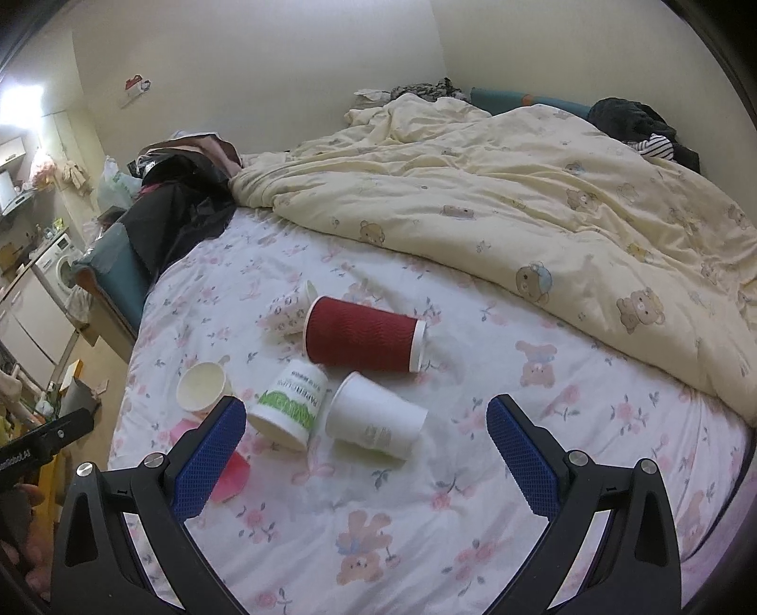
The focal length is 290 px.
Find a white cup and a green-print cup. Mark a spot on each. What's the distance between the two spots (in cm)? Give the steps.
White cup: at (374, 417), depth ~ 23.9 cm
Green-print cup: at (291, 402), depth ~ 26.3 cm
Gap in the image plane ~ 7.8 cm
Depth gap = 26.3 - 23.9 = 2.4 cm
Straight-line distance = sqrt(gap in the image plane**2 + depth gap**2) = sqrt(7.8**2 + 2.4**2) = 8.2 cm
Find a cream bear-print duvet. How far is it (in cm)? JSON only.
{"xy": [521, 199], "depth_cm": 43.8}
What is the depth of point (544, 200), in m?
0.423
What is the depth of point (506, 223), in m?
0.380
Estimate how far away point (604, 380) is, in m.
0.233
